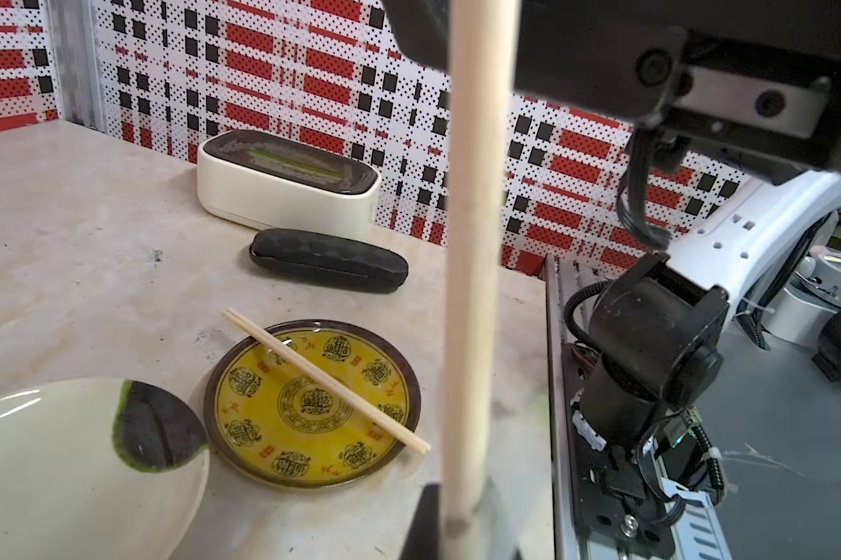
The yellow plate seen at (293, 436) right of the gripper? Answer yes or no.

no

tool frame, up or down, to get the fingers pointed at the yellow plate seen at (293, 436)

down

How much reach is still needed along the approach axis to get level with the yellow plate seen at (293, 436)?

15.8 centimeters

